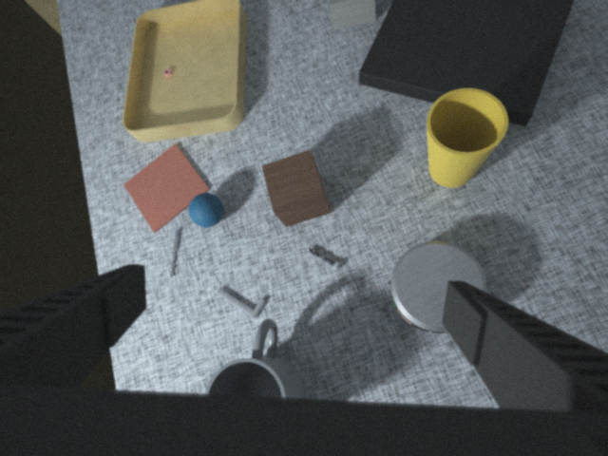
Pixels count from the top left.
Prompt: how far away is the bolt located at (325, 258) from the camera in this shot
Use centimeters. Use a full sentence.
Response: The camera sees the bolt located at (325, 258) at a depth of 42.6 centimetres.

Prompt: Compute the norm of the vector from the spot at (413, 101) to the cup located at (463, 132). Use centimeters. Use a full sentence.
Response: Between the spot at (413, 101) and the cup located at (463, 132), the distance is 8.7 centimetres.

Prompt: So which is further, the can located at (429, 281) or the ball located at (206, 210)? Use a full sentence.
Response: Of the pair the can located at (429, 281) and the ball located at (206, 210), the one farther out is the ball.

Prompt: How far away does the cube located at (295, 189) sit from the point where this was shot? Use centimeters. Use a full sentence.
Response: Seen from the camera, the cube located at (295, 189) lies at a depth of 40.4 centimetres.

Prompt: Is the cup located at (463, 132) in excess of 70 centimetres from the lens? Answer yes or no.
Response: No.

